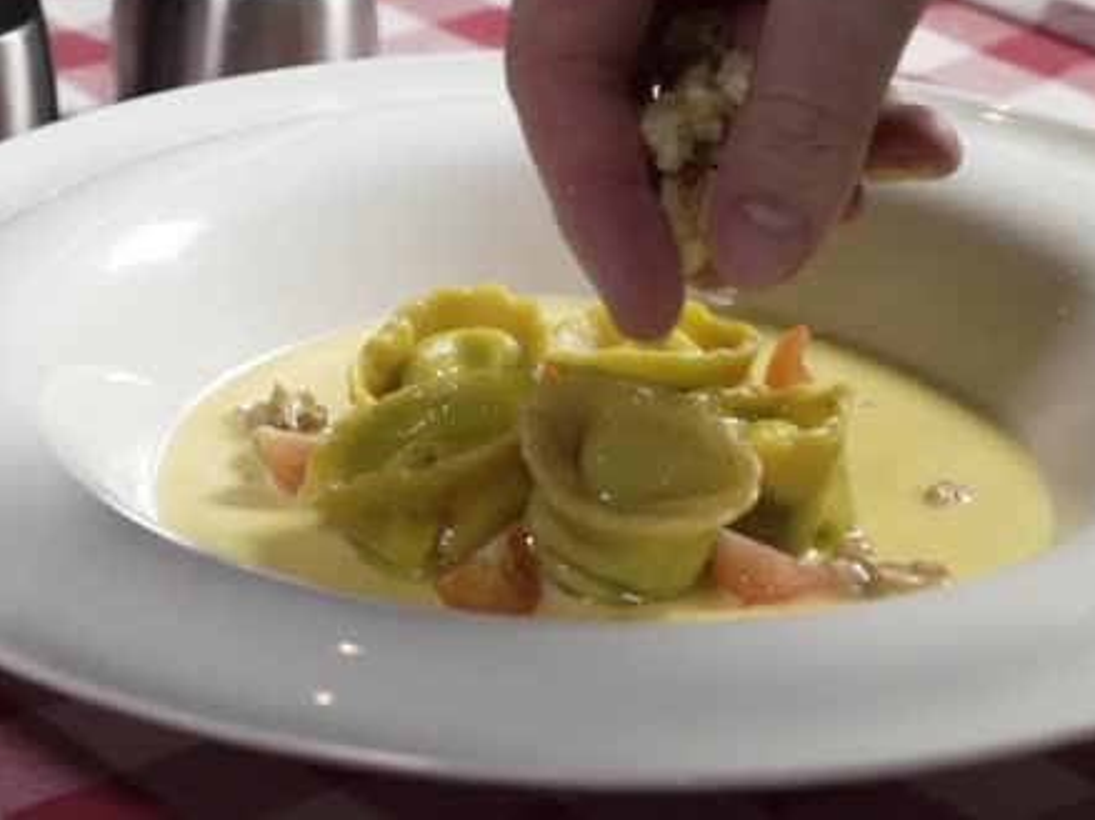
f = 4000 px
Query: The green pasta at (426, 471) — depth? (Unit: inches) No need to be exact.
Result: about 29 inches
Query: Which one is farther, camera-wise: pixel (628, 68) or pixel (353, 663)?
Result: pixel (628, 68)
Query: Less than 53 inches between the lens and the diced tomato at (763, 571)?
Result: yes
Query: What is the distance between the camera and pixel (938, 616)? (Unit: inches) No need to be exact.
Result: about 25 inches
